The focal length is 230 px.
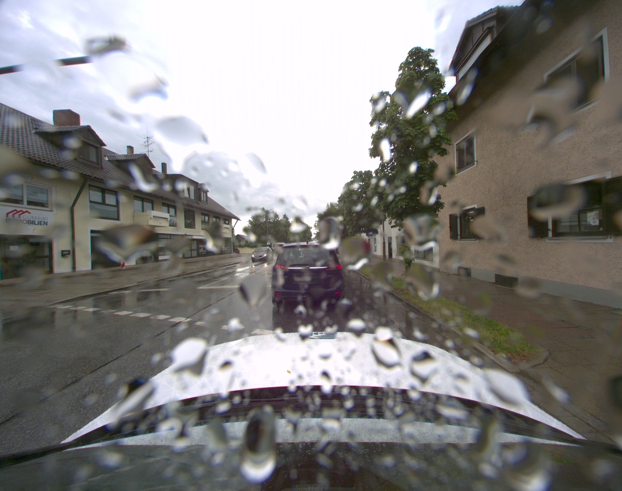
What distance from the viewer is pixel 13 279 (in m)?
11.3

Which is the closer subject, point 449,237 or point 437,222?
point 449,237

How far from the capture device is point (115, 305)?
1305cm

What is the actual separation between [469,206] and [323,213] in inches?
1835

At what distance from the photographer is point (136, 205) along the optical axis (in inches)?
754

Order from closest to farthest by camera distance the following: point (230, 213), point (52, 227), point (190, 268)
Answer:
point (52, 227), point (190, 268), point (230, 213)

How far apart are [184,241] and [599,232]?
1129 inches

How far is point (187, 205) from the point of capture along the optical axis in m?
24.5

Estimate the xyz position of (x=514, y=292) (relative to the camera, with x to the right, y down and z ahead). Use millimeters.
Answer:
(5557, 1324, 6503)

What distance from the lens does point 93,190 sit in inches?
614

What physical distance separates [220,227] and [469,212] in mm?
29692

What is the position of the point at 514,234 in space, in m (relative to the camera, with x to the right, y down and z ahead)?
(6.10, -0.29, 7.13)

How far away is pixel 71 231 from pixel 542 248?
22109mm

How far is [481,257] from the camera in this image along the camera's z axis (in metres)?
8.73

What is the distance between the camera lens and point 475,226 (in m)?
8.85

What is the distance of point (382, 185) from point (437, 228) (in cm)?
643

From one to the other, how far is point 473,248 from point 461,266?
3.93 ft

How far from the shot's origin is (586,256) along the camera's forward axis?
519 cm

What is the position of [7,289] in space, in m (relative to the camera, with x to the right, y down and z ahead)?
(-12.49, 1.84, 9.43)

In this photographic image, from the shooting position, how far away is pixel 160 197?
20384mm

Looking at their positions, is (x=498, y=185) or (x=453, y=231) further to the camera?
(x=453, y=231)

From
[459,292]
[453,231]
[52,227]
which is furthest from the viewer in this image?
[52,227]

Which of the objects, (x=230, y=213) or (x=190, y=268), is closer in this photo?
(x=190, y=268)
